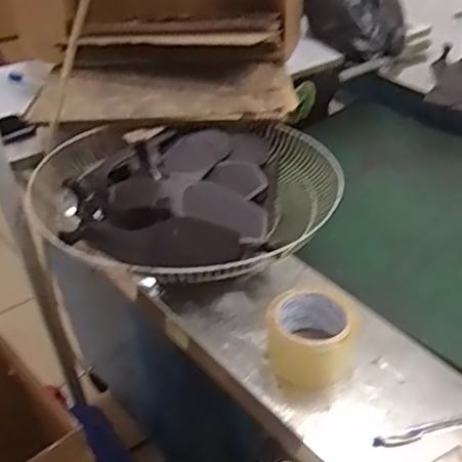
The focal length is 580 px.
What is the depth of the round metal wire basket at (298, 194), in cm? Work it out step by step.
Endpoints: (22, 202), (342, 198)
Physical size ~ 46.1 cm
Apparent size = sqrt((342 - 22)**2 + (202 - 198)**2) = 320 px
Distance = focal length * physical size / apparent size = 580 * 46.1 / 320 = 83.6 cm
